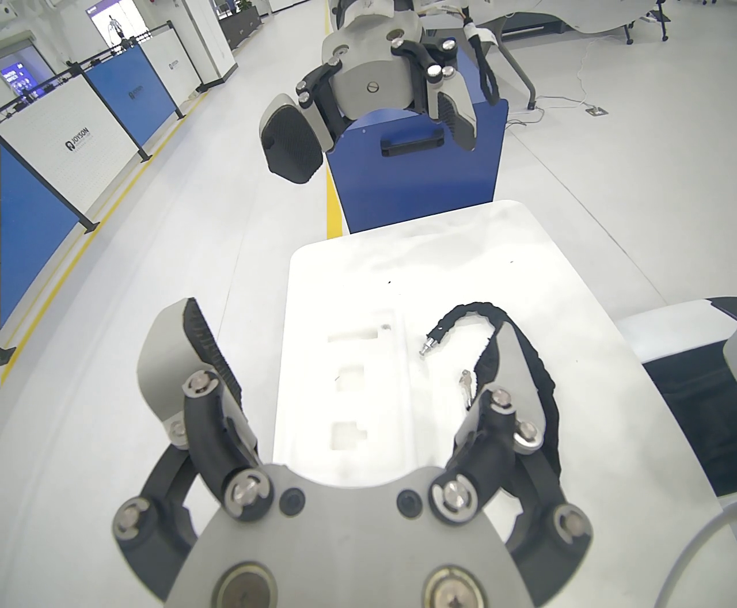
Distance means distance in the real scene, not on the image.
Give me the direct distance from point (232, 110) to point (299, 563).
It comes to 493.0cm.
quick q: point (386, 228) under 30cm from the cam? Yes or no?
No
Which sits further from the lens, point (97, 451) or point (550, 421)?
Point (97, 451) is the farther one.
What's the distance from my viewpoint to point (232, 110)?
Around 372.1cm.
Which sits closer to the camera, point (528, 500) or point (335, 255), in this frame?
Going with point (528, 500).
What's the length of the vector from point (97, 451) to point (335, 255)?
Approximately 149.5cm.
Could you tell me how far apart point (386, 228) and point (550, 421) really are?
approx 53.9cm
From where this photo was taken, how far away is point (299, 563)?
The depth is 4.9cm.
